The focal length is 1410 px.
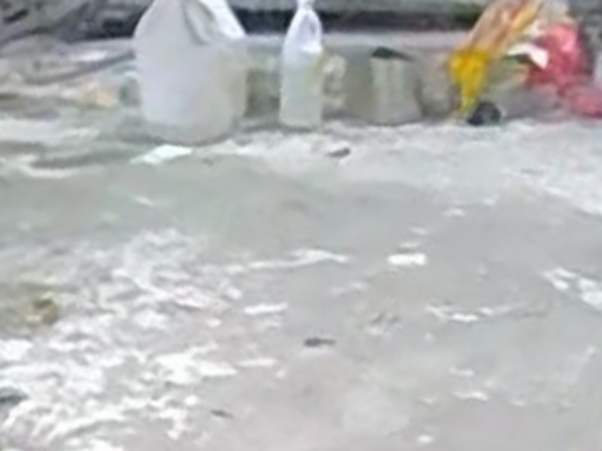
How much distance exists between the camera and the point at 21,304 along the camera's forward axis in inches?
75.04

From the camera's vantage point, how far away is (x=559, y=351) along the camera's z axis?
167.4 cm

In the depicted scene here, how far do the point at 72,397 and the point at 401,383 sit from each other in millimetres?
364

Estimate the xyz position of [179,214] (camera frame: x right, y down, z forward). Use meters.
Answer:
(-0.192, -0.016, 2.284)

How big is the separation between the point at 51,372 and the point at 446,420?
46.2 cm

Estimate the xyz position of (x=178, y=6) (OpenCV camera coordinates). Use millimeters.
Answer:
(-247, -446, 2949)

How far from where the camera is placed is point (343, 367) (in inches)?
65.34

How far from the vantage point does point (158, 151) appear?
2.754 m

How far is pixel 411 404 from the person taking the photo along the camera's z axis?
1552 millimetres

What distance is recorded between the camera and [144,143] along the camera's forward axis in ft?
9.291

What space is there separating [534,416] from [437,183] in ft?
3.407

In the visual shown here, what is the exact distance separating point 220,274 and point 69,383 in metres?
0.432

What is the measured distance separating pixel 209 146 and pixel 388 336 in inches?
43.88

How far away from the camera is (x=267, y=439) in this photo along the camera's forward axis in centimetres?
146.0

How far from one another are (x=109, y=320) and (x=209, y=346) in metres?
0.172

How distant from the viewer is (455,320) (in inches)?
70.30

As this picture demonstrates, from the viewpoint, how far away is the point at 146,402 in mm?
1551

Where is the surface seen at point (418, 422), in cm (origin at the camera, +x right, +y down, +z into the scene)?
(12.5, 21.1, 150.0)

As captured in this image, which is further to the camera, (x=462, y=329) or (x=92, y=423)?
(x=462, y=329)
